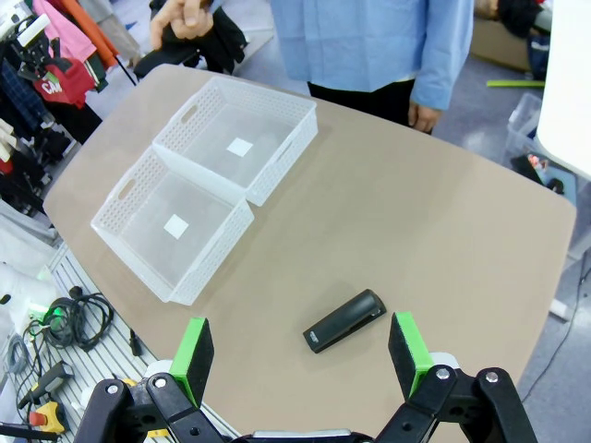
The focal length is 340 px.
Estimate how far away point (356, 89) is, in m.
0.663
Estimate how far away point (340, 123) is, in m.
0.637
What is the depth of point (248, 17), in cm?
279.6
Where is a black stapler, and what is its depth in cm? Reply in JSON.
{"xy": [343, 321], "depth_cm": 42.5}
